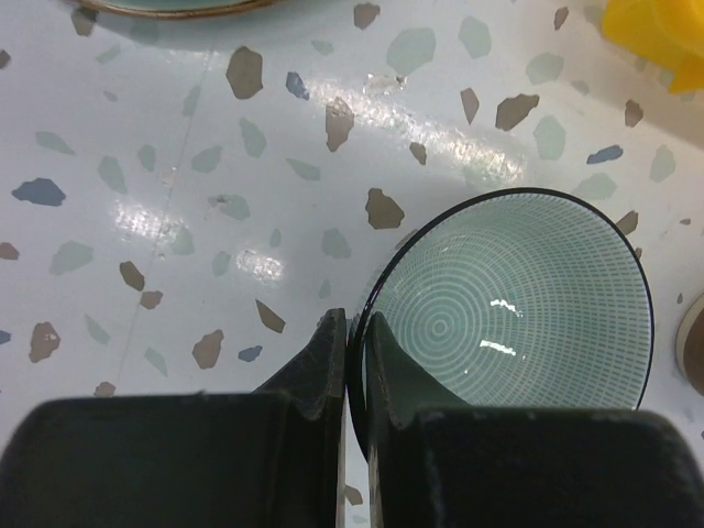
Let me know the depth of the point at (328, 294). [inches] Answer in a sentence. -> The point at (328, 294) has a depth from the camera of 7.6 in.
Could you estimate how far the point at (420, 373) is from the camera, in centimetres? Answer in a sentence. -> In this image, the depth of the point at (420, 373) is roughly 9.2 cm.
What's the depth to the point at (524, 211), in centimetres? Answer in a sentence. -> Looking through the camera, the point at (524, 211) is about 15.0 cm away.
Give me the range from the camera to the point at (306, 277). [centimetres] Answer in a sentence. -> The point at (306, 277) sits 19.2 cm from the camera.
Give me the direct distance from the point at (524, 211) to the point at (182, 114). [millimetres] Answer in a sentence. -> The straight-line distance between the point at (524, 211) and the point at (182, 114) is 136 mm.
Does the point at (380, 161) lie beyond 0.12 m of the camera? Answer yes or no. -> yes
